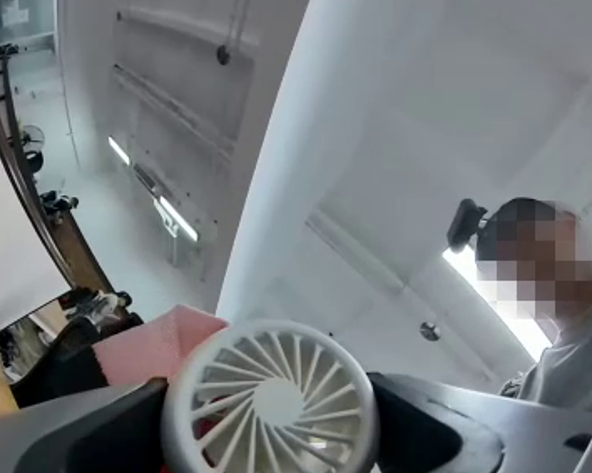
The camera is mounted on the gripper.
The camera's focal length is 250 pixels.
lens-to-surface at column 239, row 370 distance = 0.1 metres
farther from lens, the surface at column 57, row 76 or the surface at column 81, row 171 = the surface at column 81, row 171
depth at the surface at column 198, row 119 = 3.7 metres
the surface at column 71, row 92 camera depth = 3.8 metres
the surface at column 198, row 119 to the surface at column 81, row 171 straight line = 4.2 metres
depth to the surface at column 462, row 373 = 2.7 metres
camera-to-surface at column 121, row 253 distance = 4.5 metres
